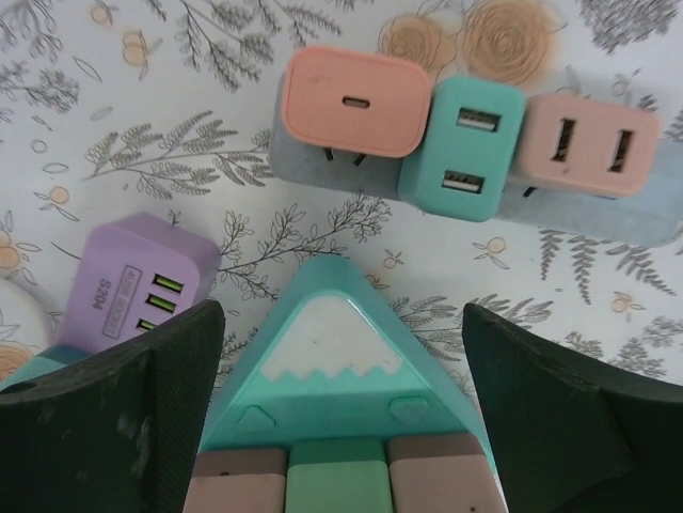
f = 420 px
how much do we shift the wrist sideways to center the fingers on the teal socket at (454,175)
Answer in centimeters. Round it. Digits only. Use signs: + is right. +3
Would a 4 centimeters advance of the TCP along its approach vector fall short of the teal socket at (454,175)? No.
